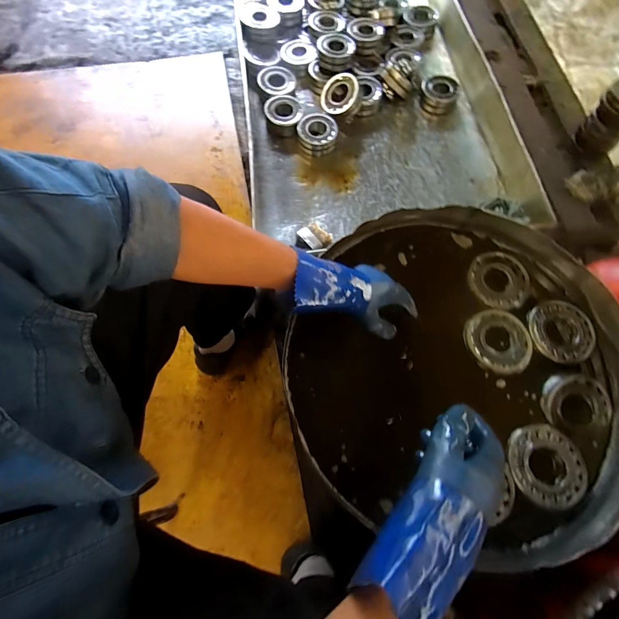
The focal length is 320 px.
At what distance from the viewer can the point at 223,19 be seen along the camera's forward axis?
1403 millimetres

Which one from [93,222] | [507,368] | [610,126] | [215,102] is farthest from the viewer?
[215,102]

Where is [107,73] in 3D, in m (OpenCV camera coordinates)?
(-0.786, -0.919, 1.254)

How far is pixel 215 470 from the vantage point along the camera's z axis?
80.0 cm

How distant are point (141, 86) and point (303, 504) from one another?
5.154 ft

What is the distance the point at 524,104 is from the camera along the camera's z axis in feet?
3.616

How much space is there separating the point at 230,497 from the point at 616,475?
75.1 cm

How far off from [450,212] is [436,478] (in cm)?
51.0

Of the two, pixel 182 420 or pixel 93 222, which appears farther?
pixel 182 420

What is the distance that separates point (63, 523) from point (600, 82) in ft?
6.849

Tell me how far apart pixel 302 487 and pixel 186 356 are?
458mm

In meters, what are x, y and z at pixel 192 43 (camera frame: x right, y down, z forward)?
(-0.487, -1.104, 1.341)

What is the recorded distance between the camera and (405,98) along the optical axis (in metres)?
1.056

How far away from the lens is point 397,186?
37.42 inches

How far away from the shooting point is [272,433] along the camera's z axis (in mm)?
833

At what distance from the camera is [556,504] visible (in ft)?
1.627

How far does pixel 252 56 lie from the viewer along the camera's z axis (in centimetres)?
108.0

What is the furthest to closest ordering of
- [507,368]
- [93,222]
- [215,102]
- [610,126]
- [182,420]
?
[215,102], [610,126], [182,420], [507,368], [93,222]

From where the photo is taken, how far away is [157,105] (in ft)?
4.159

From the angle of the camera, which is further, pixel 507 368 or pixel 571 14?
pixel 571 14

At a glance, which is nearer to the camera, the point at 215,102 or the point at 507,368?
the point at 507,368

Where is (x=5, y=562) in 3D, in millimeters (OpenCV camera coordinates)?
(-188, 156, 199)

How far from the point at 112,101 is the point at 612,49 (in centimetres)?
214.9
